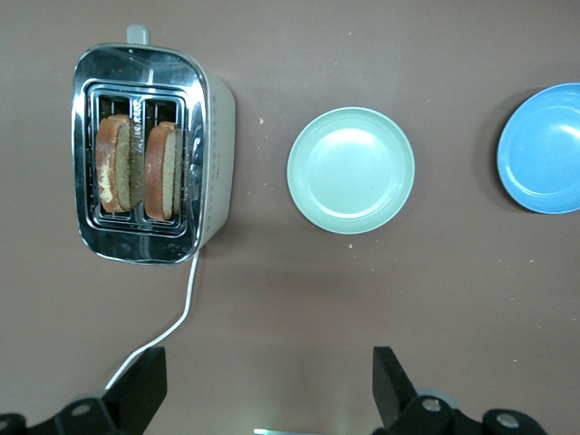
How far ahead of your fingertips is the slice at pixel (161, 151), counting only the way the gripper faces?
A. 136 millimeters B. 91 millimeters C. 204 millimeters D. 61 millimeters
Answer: C. 204 millimeters
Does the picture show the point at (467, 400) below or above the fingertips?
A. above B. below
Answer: B. below
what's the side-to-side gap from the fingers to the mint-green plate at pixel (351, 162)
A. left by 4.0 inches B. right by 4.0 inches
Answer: B. right by 4.0 inches
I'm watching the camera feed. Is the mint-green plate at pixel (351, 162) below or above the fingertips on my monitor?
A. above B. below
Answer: A. above
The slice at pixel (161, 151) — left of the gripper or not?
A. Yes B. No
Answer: A. Yes
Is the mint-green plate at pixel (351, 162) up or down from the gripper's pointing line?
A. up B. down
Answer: A. up
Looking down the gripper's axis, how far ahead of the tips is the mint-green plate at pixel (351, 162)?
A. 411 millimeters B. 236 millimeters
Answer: A. 411 millimeters
